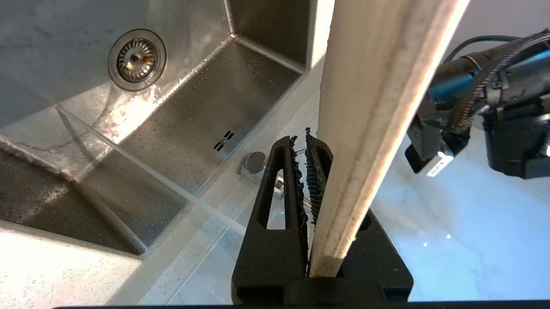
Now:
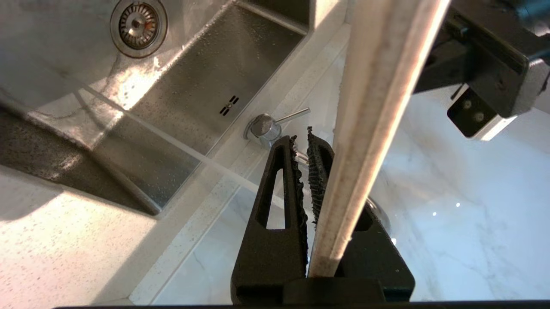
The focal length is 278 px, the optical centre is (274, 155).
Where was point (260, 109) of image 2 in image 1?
[254, 145]
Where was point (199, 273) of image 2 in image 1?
out of view
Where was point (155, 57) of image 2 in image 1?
[151, 90]
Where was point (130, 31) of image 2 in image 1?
[128, 65]
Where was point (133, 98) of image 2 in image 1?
[125, 131]
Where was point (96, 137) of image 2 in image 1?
[84, 169]
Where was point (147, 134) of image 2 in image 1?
[138, 167]
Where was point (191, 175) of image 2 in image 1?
[181, 212]
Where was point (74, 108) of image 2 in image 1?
[63, 140]
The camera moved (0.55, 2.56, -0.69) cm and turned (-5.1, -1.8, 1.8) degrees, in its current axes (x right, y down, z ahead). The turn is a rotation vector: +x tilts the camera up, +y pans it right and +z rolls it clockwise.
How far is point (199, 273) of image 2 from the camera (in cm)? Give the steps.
Same point in image 1: out of view, so can't triangulate
Depth by eye ≈ 54.9 cm
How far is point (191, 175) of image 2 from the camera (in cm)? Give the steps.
Same point in image 1: (181, 212)
Lens distortion: small
Without the rotation = (181, 212) rotated by (5.1, 1.8, -1.8) degrees = (193, 189)
Parallax in y = 189 - 175 = 14 px
Pixels from centre = 189 - 155 = 34 px
Depth = (focal length × move down - pixels from centre × move ahead) / parallax = (278 × 2.56 - 34 × (-0.69)) / 14 = (711.68 - (-23.46)) / 14 = 735.14 / 14 = 52.5 cm
